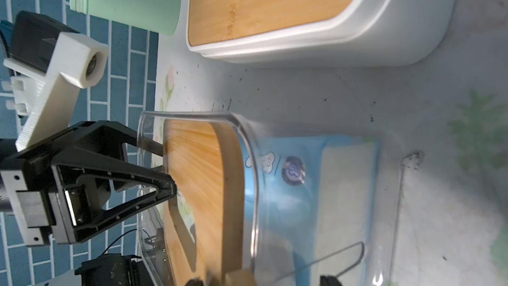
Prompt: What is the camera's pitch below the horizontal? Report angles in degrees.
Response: approximately 36°

